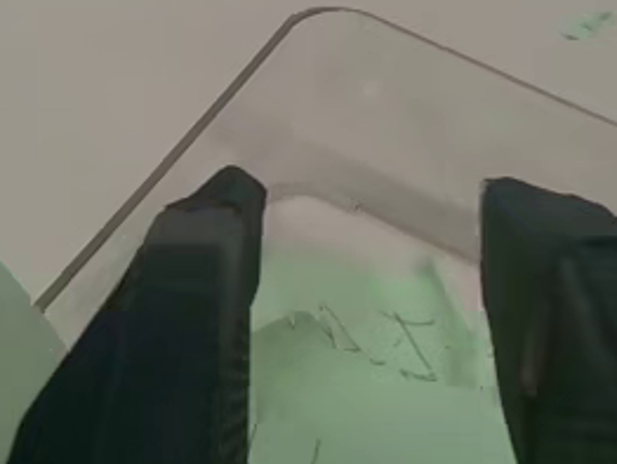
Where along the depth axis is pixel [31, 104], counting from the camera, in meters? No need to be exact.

About 0.24 meters.

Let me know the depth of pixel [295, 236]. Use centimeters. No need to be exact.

About 21 centimeters.

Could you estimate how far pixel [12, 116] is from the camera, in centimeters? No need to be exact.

About 23 centimeters.

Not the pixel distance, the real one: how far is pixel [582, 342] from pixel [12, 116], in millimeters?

About 192 millimeters.

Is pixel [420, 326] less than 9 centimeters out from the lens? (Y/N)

N.

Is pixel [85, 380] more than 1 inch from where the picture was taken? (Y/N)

Y.

